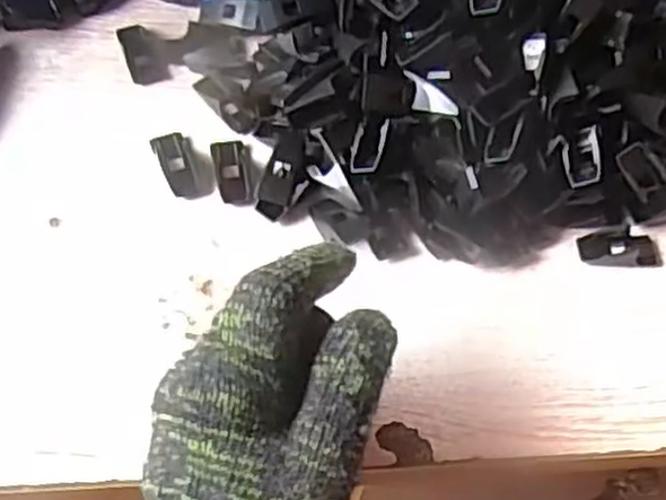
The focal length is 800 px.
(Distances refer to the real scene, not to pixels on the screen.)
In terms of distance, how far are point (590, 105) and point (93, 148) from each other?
268 millimetres

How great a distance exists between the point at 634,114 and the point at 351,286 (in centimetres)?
18.1

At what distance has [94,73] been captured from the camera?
0.466 m

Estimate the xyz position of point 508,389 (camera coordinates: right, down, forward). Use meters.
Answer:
(0.084, 0.068, 0.382)

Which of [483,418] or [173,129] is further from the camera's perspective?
[173,129]

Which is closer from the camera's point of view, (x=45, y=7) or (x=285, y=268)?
(x=285, y=268)

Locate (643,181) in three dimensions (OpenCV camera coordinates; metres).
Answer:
(0.166, -0.036, 0.435)

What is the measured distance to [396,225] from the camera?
0.417 meters

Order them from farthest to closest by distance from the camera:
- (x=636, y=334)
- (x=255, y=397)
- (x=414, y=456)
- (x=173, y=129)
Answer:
(x=173, y=129), (x=636, y=334), (x=414, y=456), (x=255, y=397)

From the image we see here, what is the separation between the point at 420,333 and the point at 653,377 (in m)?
0.115

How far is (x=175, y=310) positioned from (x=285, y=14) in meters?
0.181

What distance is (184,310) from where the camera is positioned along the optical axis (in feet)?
1.294

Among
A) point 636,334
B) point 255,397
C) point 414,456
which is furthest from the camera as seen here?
point 636,334

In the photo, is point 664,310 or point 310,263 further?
point 664,310

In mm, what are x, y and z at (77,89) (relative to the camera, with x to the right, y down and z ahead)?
(-144, -89, 459)

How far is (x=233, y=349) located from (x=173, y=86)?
224 millimetres

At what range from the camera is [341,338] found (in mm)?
302

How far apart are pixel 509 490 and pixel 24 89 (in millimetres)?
451

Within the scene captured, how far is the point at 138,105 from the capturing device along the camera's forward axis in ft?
1.497

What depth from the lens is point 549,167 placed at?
0.421 m

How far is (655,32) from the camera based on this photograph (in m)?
0.474

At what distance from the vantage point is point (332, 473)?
281mm

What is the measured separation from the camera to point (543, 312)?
406mm
